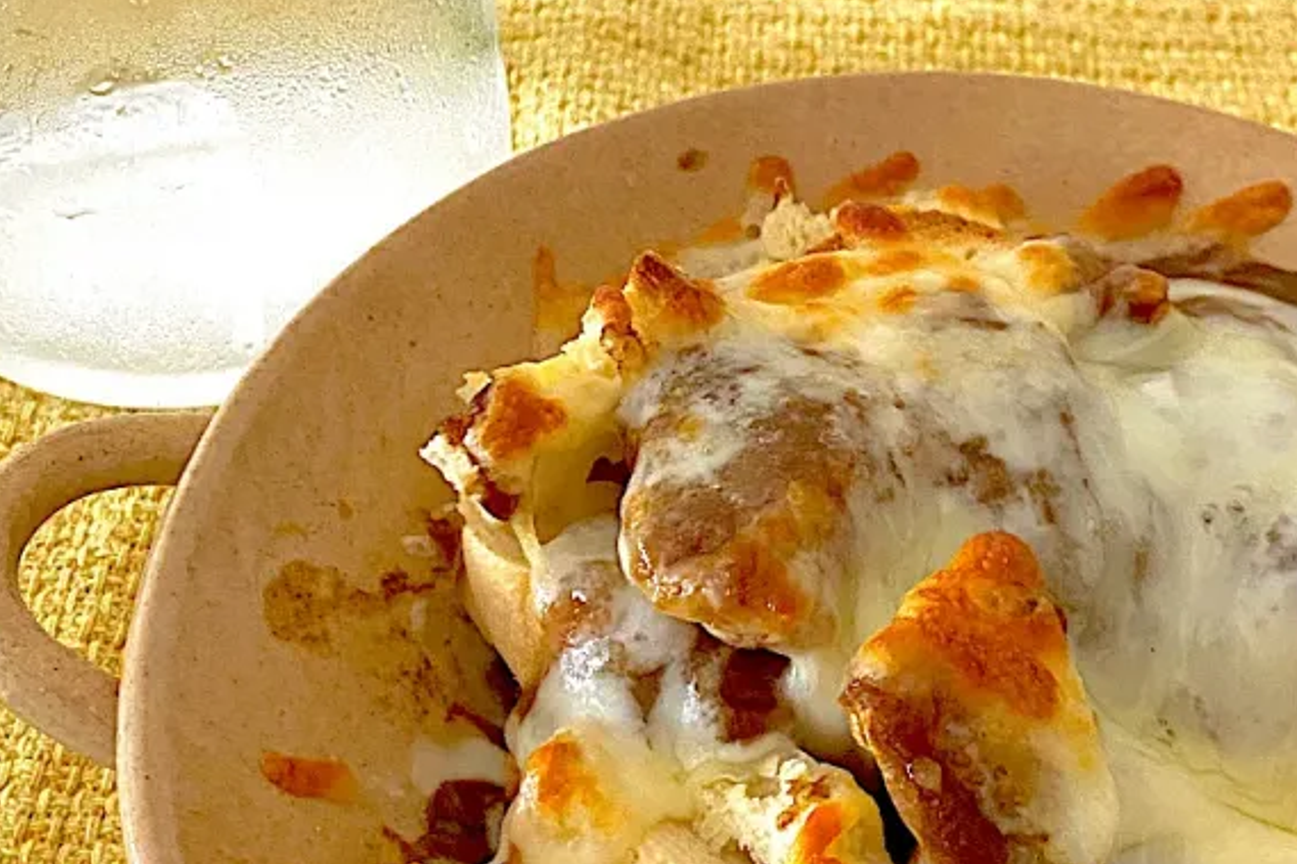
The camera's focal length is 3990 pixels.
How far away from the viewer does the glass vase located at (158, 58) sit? approx. 59.0 centimetres
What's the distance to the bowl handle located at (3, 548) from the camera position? approx. 53.5 centimetres
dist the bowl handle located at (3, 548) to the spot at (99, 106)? approx. 8.6 centimetres
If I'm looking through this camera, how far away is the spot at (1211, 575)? approx. 51.4 centimetres
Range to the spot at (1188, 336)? approx. 55.1 centimetres
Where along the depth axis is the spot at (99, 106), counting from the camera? approx. 59.5 centimetres
